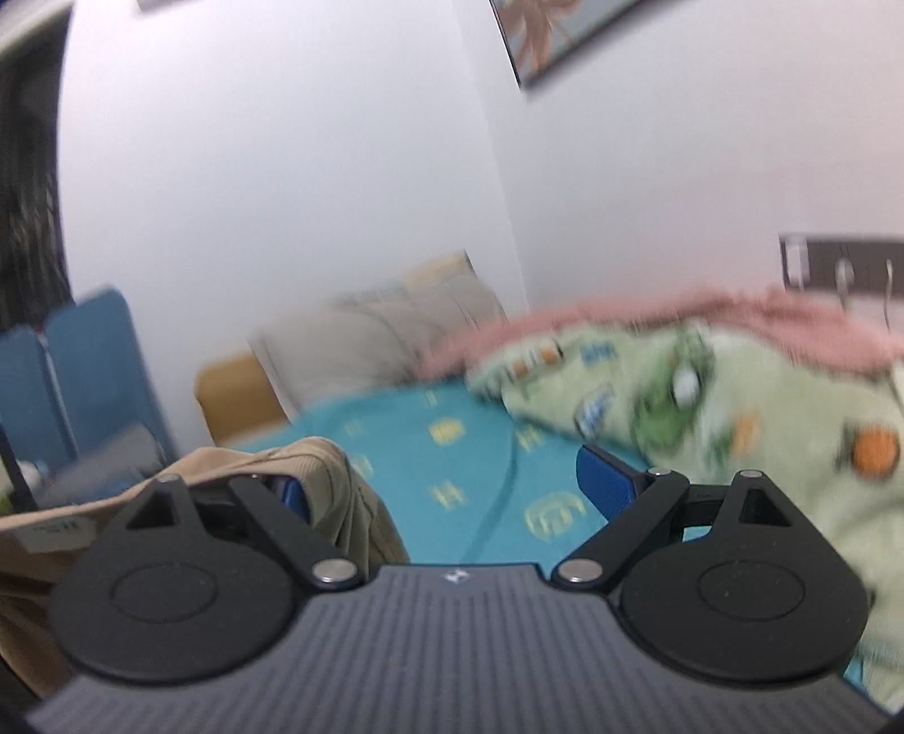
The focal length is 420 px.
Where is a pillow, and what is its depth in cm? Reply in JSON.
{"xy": [353, 345], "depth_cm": 106.9}
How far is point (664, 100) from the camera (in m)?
0.641
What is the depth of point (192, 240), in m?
1.077
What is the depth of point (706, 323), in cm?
54.5
